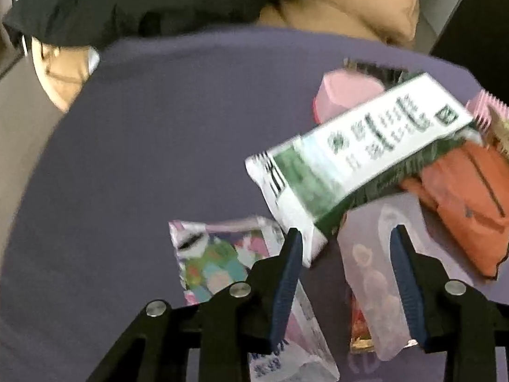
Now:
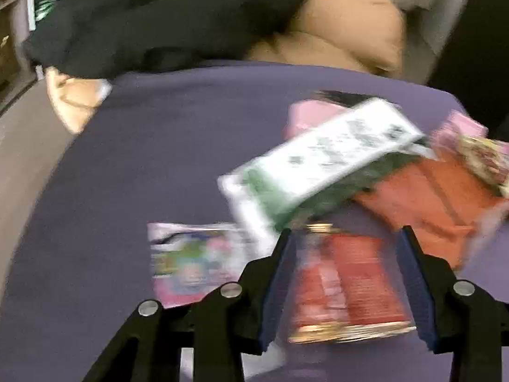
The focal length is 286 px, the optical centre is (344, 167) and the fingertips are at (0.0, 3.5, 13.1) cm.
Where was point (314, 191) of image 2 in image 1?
[363, 179]
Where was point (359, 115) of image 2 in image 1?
[405, 93]
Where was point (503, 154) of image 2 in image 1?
out of view
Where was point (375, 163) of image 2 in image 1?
[426, 148]
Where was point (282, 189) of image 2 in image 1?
[325, 176]
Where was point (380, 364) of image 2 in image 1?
[434, 371]
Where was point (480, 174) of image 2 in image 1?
out of view
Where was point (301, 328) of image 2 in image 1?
[359, 337]
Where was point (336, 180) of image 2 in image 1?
[387, 167]
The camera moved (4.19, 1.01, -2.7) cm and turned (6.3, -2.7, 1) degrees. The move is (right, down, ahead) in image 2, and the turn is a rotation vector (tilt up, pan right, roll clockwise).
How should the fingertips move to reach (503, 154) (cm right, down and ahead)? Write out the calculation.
In image 1: out of view, so can't triangulate
Depth by eye ~ 30.5 cm
Right of the camera ~ 19.1 cm
Down from the camera ~ -1.6 cm
From the fingertips = (right, down, depth) - fingertips = (19.1, -1.6, 30.5) - (0.0, 3.5, 13.1) = (19.1, -5.1, 17.4) cm
Would closing now pinch that exact spot? no
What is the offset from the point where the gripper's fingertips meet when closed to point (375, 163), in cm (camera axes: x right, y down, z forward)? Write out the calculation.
In image 1: (426, 148)
Lens distortion: small
Corrected for the turn = (426, 148) rotated by (-6.3, 2.7, -1) degrees = (441, 178)
Shift in x = 441 - 375 = 66 px
Pixels from centre = 441 - 344 = 97 px
Depth = (focal length * move right - pixels from centre * move ahead) / shift = (286 * 4.19 - 97 * (-2.7)) / 66 = (1198.34 - (-261.9)) / 66 = 1460.24 / 66 = 22.1 cm
Right of the camera = (x - centre x) * depth / focal length = (375 - 344) * 22.1 / 286 = 2.4 cm
Down from the camera = (y - centre y) * depth / focal length = (163 - 167) * 22.1 / 286 = -0.3 cm
From the fingertips = (right, down, depth) - fingertips = (2.4, -0.3, 22.1) - (0.0, 3.5, 13.1) = (2.4, -3.8, 9.0) cm
Would closing now pinch that exact spot? no
